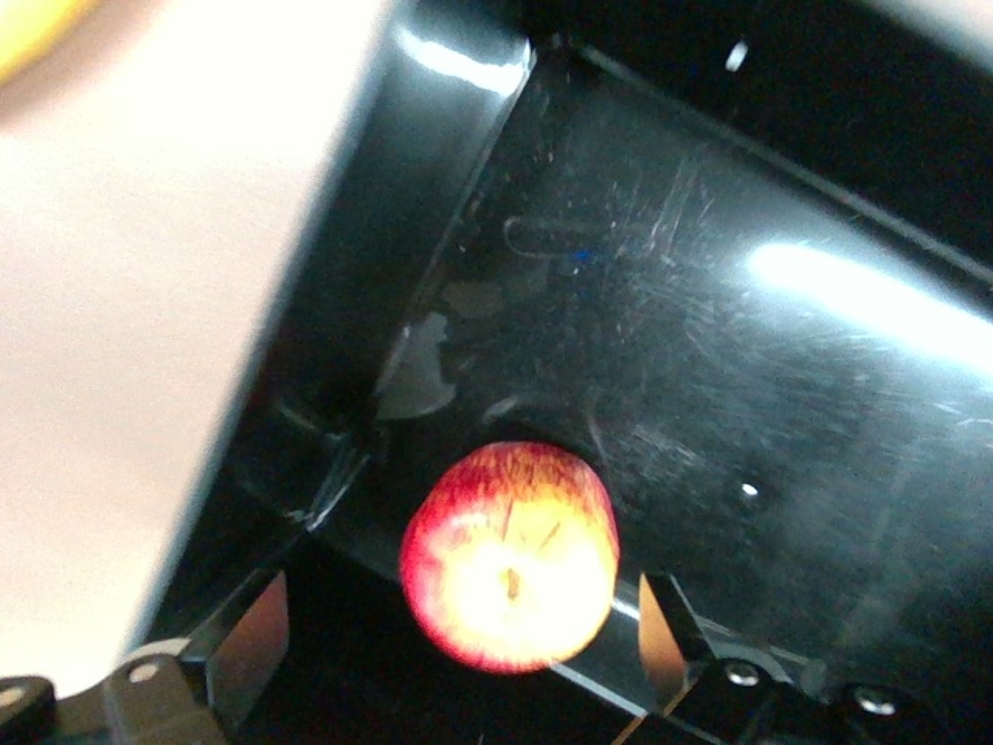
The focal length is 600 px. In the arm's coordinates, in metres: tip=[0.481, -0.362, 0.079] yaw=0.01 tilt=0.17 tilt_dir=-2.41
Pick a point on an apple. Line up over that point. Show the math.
Apple: at (508, 551)
Where the gripper would land: (476, 568)
Error right in the picture ≈ 0.010 m
Error up in the picture ≈ 0.006 m
Picture right, in the arm's axes = (cos(yaw), sin(yaw)) = (cos(0.01), sin(0.01)) = (1.000, 0.010)
Picture up, in the arm's axes = (-sin(yaw), cos(yaw)) = (-0.010, 1.000)
Move = error right × picture right + error up × picture up = 0.010 × (1.000, 0.010) + 0.006 × (-0.010, 1.000) = (0.010, 0.006) m
New position = tip + move = (0.481, -0.362) + (0.010, 0.006) = (0.491, -0.356) m
Length of the move = √(0.010² + 0.006²) = 0.012 m
Lined up before moving (within 0.02 m)? 0.012 < 0.02, so yes
